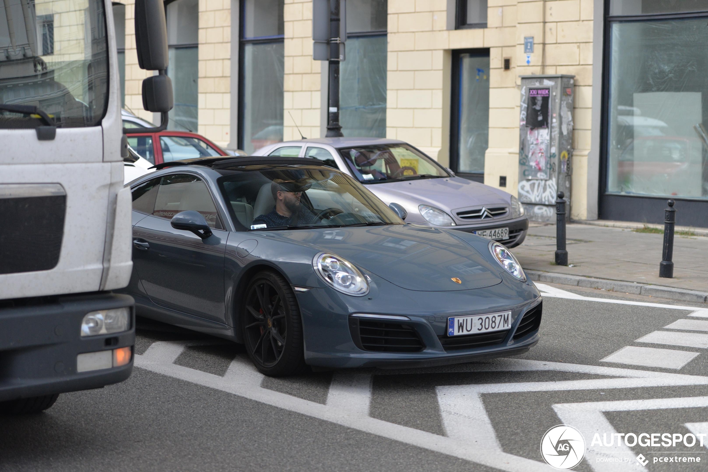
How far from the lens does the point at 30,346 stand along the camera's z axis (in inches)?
152

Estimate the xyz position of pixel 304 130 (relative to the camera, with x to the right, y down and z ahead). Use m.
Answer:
(-1.03, -2.18, 18.78)

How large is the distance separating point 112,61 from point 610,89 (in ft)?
38.0

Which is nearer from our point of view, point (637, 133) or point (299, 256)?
point (299, 256)

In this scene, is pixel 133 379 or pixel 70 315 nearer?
pixel 70 315

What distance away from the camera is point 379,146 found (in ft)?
36.6

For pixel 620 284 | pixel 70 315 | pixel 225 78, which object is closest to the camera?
pixel 70 315

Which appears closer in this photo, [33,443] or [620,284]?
[33,443]

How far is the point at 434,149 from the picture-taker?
53.9 feet

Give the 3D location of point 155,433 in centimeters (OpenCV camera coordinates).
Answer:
(-101, 100, 461)

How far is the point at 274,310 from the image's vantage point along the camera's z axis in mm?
5598

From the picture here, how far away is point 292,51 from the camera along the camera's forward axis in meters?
18.9

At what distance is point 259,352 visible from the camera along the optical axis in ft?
18.9

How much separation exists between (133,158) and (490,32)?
265 inches

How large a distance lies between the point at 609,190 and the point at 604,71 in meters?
1.91

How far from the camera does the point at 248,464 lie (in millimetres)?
4141

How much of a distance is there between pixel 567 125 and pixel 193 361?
9.81m

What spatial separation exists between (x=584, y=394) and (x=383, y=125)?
12716mm

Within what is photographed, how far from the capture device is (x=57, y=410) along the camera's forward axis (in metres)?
4.98

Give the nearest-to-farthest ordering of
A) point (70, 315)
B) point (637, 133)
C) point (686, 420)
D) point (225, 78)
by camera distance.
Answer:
1. point (70, 315)
2. point (686, 420)
3. point (637, 133)
4. point (225, 78)

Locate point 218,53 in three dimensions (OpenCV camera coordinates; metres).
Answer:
(-3.05, -4.13, 20.45)

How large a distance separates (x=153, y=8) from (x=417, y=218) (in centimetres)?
540

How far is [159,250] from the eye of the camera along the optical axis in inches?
257
